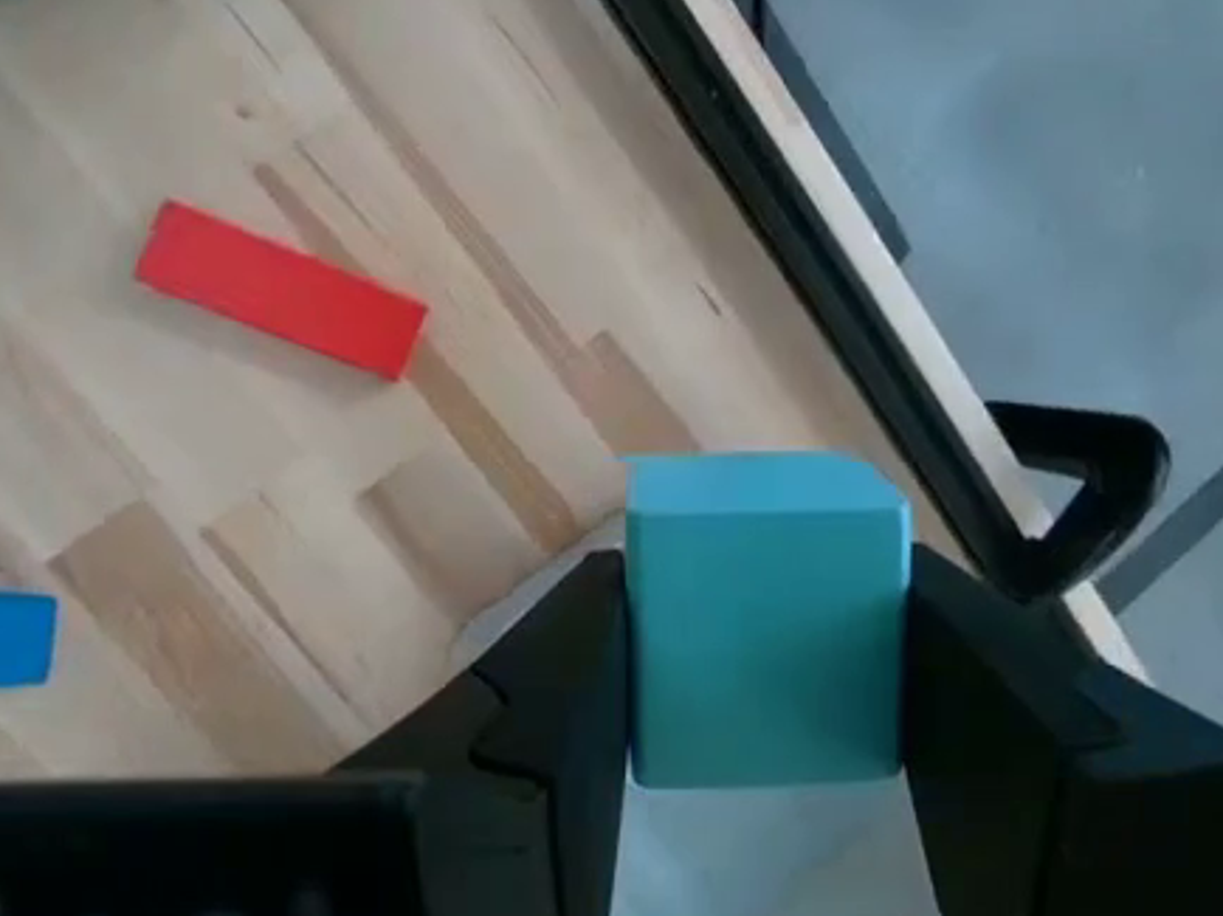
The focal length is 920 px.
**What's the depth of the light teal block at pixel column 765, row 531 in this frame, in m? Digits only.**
0.093

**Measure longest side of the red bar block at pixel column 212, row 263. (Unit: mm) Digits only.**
90

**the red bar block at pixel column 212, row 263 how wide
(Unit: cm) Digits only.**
2.9

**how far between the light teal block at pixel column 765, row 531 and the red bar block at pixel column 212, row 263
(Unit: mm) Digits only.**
272

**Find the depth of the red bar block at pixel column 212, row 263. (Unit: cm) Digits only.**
30.2

